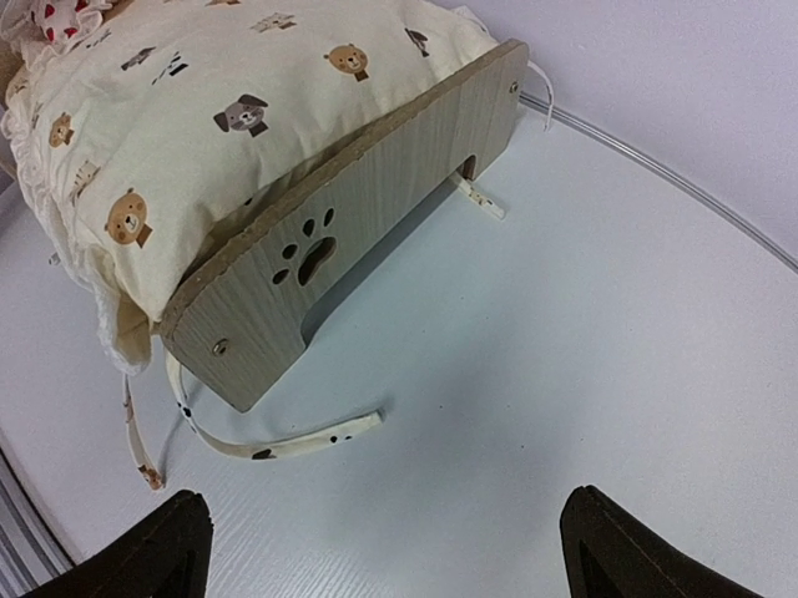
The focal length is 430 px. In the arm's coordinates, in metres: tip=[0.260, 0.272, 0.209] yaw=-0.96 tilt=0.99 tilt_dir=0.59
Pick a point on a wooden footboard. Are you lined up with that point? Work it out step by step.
Wooden footboard: at (231, 324)
Where the gripper would land if lowered straight down: (383, 522)
Offset right in the picture ≈ -0.087 m
Offset up in the picture ≈ 0.105 m
Picture right, in the arm's axes = (cos(yaw), sin(yaw)) = (cos(-0.96), sin(-0.96)) = (0.574, -0.819)
Picture up, in the arm's axes = (-sin(yaw), cos(yaw)) = (0.819, 0.574)
Move = offset right · picture right + offset up · picture up = -0.087 · (0.574, -0.819) + 0.105 · (0.819, 0.574) = (0.036, 0.132) m
Goal = tip + move = (0.260, 0.272) + (0.036, 0.132) = (0.296, 0.404) m
Distance to move = √(0.036² + 0.132²) = 0.137 m
Lined up (within 0.02 m)? 0.137 ≥ 0.02, so no
